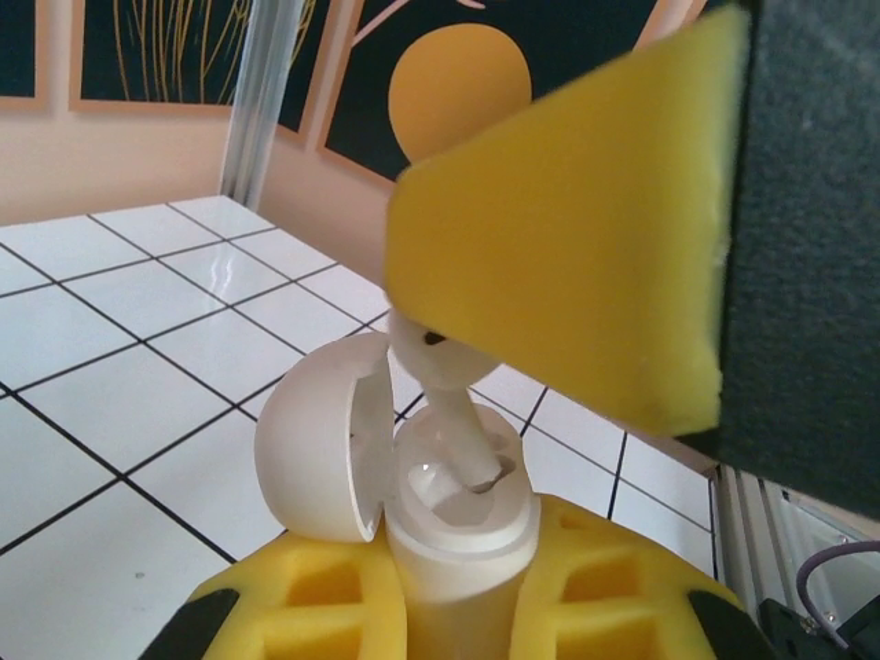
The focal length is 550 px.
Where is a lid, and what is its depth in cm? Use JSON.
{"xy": [325, 426], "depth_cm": 6.4}
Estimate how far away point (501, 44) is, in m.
0.595
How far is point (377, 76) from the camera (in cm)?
65.9
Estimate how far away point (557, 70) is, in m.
0.583
